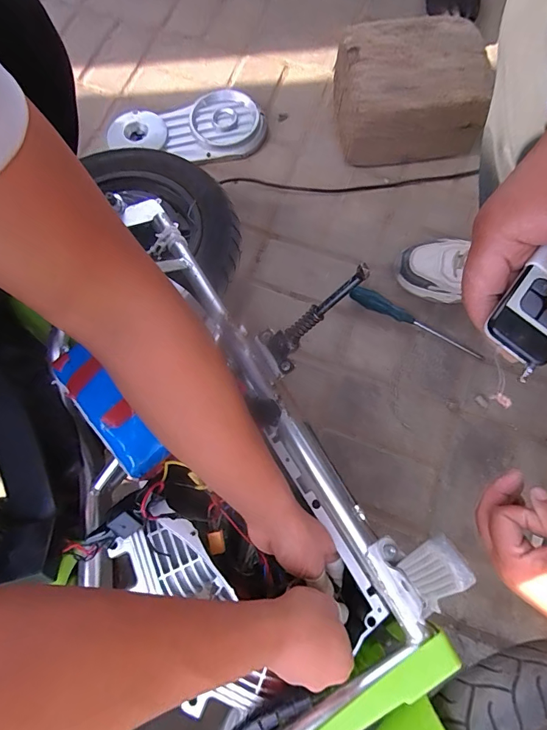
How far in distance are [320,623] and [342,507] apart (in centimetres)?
11.0

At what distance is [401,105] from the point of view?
24.46 inches

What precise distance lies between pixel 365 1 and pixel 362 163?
50.6 cm

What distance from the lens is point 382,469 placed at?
1.974 feet

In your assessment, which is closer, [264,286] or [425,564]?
[425,564]

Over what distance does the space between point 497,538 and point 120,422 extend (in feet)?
1.127

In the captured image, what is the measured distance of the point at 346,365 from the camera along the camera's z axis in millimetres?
643

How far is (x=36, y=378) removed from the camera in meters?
0.446

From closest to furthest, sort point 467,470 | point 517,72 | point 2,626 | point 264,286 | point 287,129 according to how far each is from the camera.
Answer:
point 2,626 → point 517,72 → point 467,470 → point 264,286 → point 287,129

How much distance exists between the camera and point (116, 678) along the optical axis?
0.206m

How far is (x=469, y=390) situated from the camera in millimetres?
621

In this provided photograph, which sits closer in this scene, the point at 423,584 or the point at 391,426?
the point at 423,584

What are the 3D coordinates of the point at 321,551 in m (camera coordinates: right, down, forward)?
(0.047, 0.181, 0.375)

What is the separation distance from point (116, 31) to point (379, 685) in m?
1.224

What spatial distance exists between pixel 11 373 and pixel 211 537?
287 millimetres

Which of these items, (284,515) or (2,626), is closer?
(2,626)

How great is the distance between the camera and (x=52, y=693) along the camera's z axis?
187mm

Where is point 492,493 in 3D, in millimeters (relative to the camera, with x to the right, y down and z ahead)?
(200, 118, 352)

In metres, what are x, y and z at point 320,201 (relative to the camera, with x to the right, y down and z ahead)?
(0.088, -0.305, 0.719)

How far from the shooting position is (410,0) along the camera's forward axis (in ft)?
2.949

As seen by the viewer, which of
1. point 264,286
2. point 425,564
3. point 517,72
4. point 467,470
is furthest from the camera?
point 264,286

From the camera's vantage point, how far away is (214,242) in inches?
21.79

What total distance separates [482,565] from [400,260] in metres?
0.483
